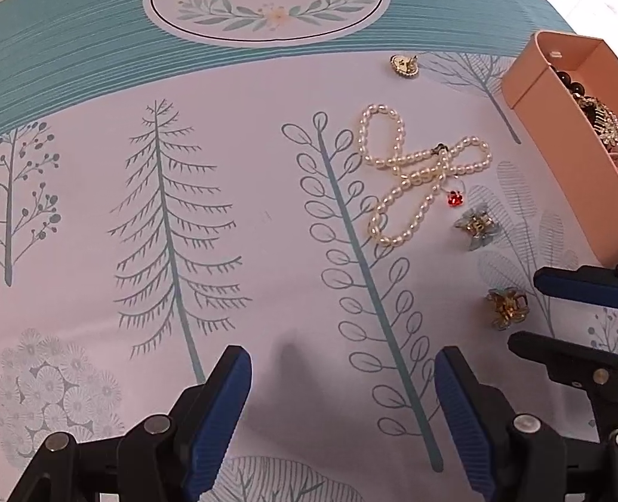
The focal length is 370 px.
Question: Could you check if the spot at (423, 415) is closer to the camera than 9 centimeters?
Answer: no

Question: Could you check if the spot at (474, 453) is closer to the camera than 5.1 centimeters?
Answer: no

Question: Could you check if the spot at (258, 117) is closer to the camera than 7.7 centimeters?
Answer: no

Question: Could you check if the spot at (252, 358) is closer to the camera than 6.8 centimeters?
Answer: no

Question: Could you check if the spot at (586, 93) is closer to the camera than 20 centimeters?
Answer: no

